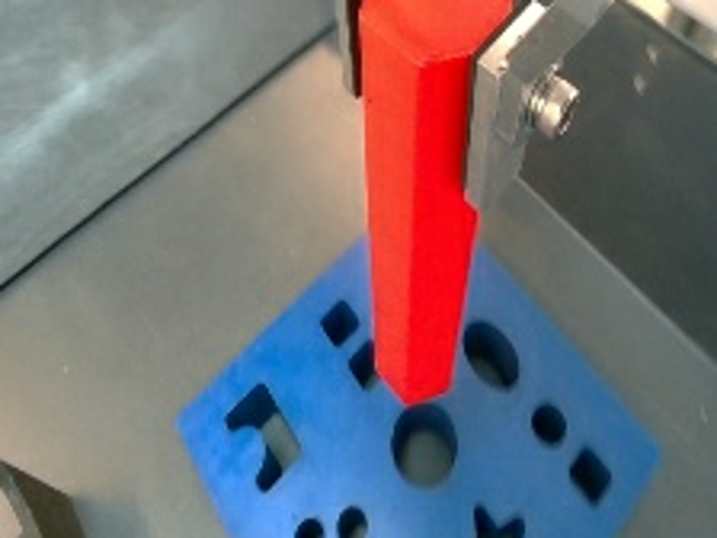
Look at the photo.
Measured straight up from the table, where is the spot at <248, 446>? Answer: About 5.0cm.
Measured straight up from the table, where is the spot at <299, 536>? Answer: About 4.3cm.
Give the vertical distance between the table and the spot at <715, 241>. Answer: About 7.7cm.
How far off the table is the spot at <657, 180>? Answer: About 8.2cm.
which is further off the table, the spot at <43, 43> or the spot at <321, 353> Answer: The spot at <43, 43>.
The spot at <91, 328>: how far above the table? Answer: About 0.0cm.
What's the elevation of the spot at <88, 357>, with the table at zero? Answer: About 0.0cm.
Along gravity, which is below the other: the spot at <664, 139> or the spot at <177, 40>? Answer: The spot at <177, 40>.
